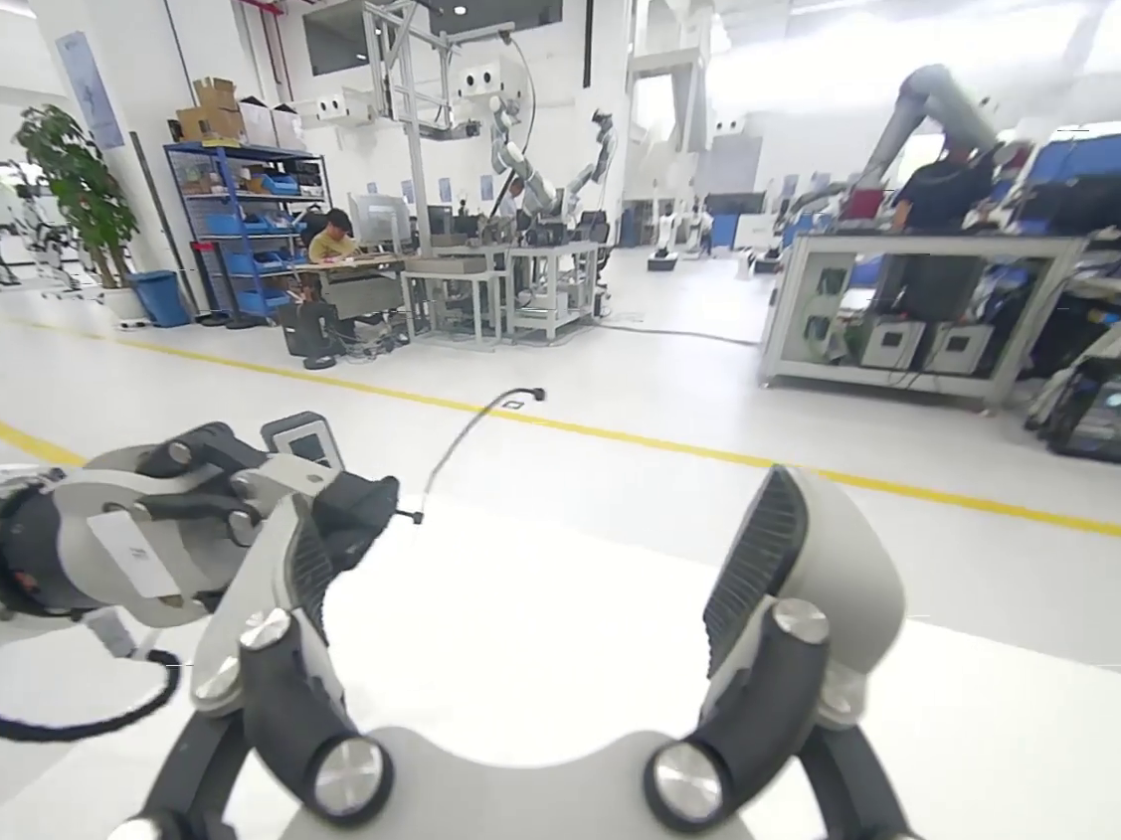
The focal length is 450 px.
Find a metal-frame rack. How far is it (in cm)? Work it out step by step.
Pixel: (230, 246)
Edge pixels: (192, 241), (330, 201)
Size in pixels = sqrt((330 - 192)^2 + (241 - 201)^2) = 144 px
Physical size ≈ 142.7 cm
Distance = focal length * physical size / size in pixels = 450 * 142.7 / 144 = 445.9 cm
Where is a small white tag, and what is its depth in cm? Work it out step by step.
Pixel: (114, 530)
Edge pixels: (103, 513), (162, 596)
Size in pixels = sqrt((162 - 103)^2 + (596 - 513)^2) = 102 px
Physical size ≈ 3.8 cm
Distance = focal length * physical size / size in pixels = 450 * 3.8 / 102 = 16.8 cm
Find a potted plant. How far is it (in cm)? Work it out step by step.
Pixel: (89, 194)
Edge pixels: (68, 221), (122, 191)
Size in pixels = sqrt((122 - 68)^2 + (221 - 191)^2) = 62 px
Physical size ≈ 54.7 cm
Distance = focal length * physical size / size in pixels = 450 * 54.7 / 62 = 397.0 cm
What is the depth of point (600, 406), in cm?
279.0
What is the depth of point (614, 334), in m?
4.411
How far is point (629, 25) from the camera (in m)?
5.232
